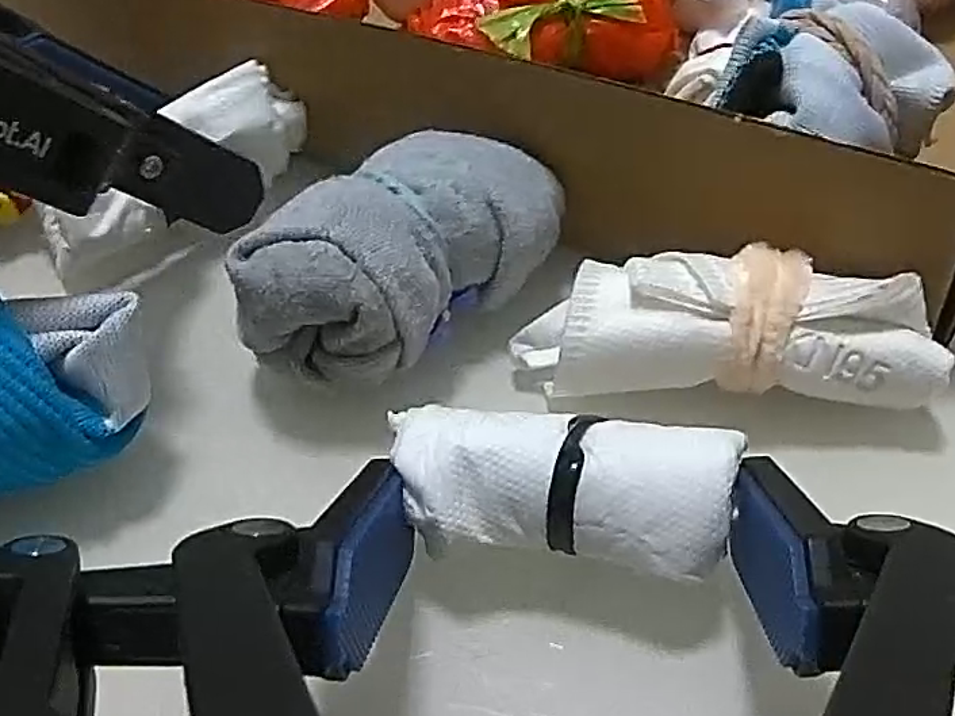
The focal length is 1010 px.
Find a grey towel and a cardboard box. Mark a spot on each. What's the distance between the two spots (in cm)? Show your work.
Grey towel: at (355, 271), depth: about 17.0 cm
Cardboard box: at (655, 173), depth: about 20.6 cm
Gap in the image plane: about 5.7 cm
Depth gap = 20.6 - 17.0 = 3.6 cm
Straight-line distance = sqrt(gap in the image plane^2 + depth gap^2) = sqrt(5.7^2 + 3.6^2) = 6.7 cm
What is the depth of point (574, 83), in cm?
20.2
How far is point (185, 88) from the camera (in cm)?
25.7
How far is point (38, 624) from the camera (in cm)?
7.2
